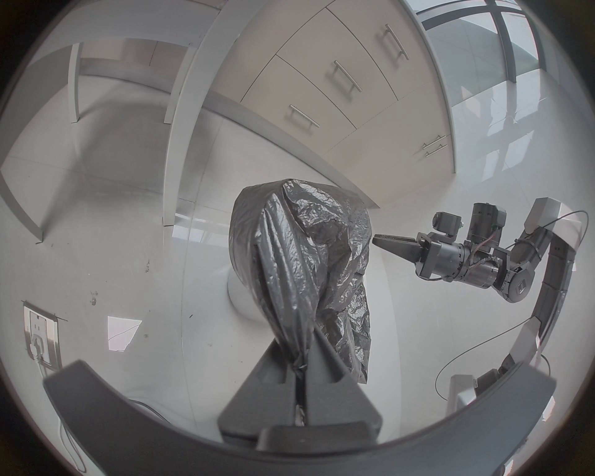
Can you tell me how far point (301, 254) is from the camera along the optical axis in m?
0.072

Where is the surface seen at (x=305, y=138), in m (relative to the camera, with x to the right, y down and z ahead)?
(0.037, -0.453, 0.649)

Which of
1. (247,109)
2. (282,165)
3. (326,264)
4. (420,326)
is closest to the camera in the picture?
(326,264)

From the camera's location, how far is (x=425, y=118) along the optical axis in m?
0.508

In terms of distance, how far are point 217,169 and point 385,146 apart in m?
0.783

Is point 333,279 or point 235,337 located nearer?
point 333,279

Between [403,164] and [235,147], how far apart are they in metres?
0.914

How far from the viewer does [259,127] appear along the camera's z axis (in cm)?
62.5

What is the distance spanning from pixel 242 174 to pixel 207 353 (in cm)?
53.5

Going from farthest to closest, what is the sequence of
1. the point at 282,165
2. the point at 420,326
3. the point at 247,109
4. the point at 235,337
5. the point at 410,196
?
the point at 410,196 > the point at 420,326 > the point at 282,165 > the point at 247,109 > the point at 235,337

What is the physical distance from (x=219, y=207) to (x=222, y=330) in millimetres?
321

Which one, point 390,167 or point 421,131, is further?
point 390,167

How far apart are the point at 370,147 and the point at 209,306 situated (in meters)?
0.920

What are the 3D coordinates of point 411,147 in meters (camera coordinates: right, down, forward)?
(0.619, -0.492, 0.678)

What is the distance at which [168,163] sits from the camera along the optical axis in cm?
17.0

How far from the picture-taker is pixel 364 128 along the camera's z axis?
601 mm

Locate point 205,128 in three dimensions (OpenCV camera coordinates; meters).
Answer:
(-0.337, -0.406, 0.469)

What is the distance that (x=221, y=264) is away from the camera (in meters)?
0.374

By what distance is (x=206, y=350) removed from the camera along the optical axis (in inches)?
10.79

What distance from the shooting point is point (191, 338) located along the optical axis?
26.5 centimetres

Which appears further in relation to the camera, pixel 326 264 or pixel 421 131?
pixel 421 131

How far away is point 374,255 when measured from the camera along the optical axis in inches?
42.37

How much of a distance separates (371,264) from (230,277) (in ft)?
2.958
